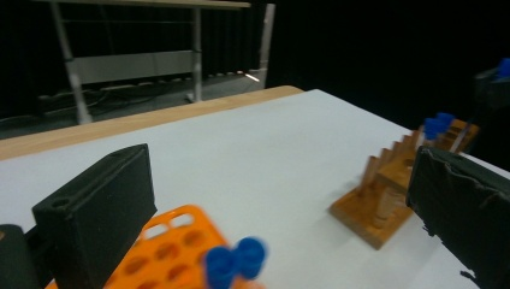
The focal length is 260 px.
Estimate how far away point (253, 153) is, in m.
0.409
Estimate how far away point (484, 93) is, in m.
0.234
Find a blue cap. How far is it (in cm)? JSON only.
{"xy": [221, 266], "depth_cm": 11.8}
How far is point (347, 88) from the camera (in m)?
1.233
